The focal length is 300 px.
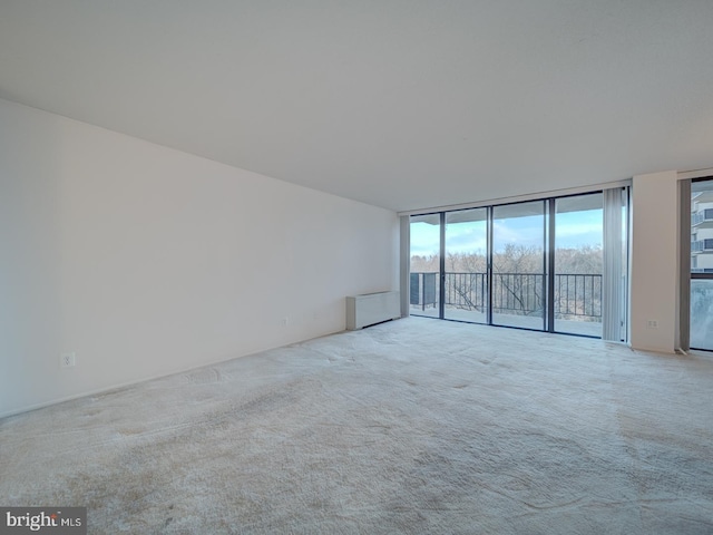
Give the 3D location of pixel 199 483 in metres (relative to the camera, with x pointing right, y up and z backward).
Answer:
(-0.84, -1.15, -1.59)

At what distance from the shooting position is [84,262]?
8.54ft

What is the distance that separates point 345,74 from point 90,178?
2.44 meters

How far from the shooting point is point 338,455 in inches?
71.9

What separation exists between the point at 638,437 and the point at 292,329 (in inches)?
148

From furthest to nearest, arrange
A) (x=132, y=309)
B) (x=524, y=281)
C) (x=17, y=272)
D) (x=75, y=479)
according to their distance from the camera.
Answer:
(x=524, y=281), (x=132, y=309), (x=17, y=272), (x=75, y=479)

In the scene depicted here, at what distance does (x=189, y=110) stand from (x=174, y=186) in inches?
41.8

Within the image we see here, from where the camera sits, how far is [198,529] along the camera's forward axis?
130 centimetres

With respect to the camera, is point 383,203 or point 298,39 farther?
point 383,203

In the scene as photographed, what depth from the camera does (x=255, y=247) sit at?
12.9 feet

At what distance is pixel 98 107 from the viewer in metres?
2.34

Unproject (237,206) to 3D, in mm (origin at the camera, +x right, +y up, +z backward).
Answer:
(-1499, 767, -3748)

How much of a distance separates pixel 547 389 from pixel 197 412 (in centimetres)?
308

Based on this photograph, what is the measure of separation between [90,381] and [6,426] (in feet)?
1.84

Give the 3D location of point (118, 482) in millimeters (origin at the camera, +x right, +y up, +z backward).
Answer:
(-1271, -1146, -1585)

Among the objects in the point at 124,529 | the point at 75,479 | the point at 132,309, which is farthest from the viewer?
the point at 132,309

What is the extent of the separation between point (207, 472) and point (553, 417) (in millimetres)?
2422

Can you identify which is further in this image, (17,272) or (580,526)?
(17,272)

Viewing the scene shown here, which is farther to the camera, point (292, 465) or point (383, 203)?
point (383, 203)

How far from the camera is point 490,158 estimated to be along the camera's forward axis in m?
3.41

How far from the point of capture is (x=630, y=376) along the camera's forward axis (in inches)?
122

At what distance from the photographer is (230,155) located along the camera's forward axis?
11.0ft

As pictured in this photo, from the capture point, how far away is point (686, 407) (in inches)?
95.3
